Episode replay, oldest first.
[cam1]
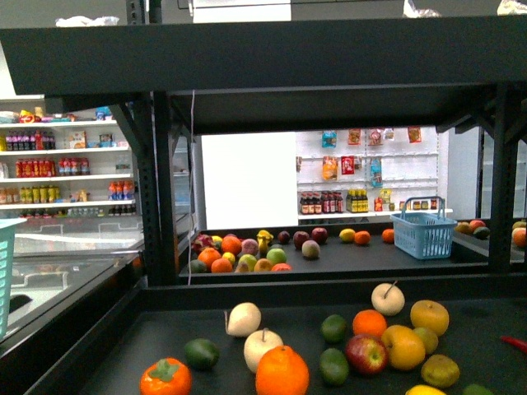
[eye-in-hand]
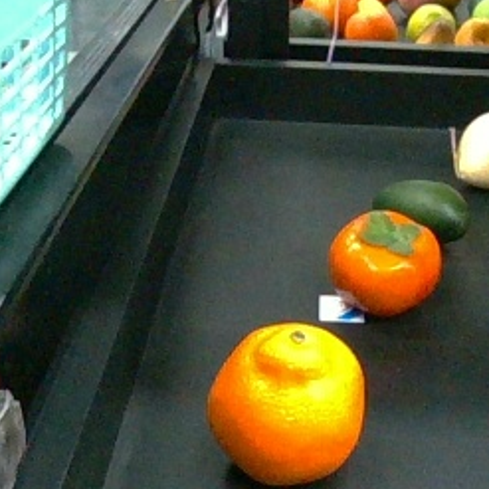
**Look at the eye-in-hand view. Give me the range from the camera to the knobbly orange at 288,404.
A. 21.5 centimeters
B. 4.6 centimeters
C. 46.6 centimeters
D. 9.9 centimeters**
C. 46.6 centimeters

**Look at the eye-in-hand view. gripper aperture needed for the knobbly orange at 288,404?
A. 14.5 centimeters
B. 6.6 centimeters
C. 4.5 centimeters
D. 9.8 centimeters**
D. 9.8 centimeters

